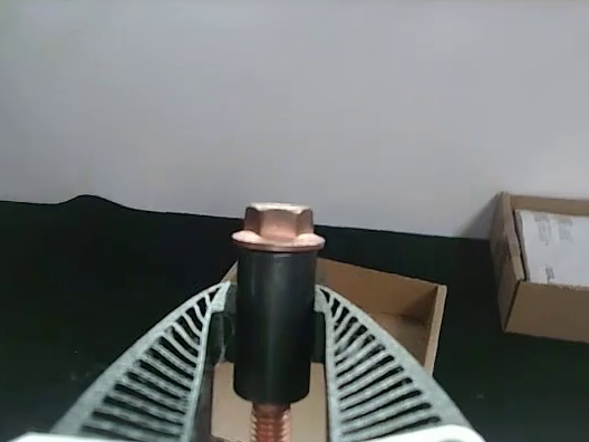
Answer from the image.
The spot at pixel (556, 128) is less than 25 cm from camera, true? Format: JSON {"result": false}
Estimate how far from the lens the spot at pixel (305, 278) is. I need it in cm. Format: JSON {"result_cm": 12.3}
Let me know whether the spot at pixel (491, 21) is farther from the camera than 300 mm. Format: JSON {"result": true}
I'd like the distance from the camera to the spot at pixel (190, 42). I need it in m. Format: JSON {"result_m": 0.420}
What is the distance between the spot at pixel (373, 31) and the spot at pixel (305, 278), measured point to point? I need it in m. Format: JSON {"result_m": 0.313}
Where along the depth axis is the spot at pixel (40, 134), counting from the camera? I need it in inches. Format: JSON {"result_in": 19.9}
